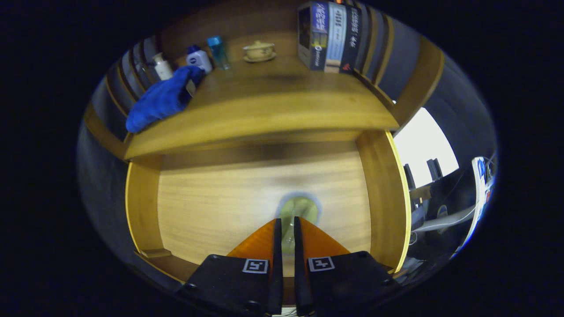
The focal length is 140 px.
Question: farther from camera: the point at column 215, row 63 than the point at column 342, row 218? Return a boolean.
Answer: true

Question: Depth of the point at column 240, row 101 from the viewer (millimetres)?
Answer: 199

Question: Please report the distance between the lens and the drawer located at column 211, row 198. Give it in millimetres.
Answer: 232

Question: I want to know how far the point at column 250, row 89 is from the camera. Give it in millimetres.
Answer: 216

